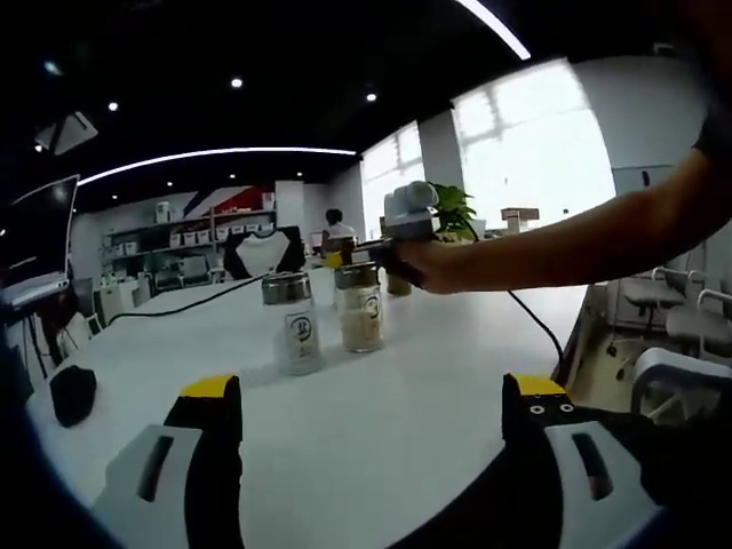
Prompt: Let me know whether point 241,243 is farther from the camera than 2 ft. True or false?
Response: true

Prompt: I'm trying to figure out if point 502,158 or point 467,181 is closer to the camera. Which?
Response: point 502,158

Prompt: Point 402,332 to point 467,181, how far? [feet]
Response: 9.0 ft

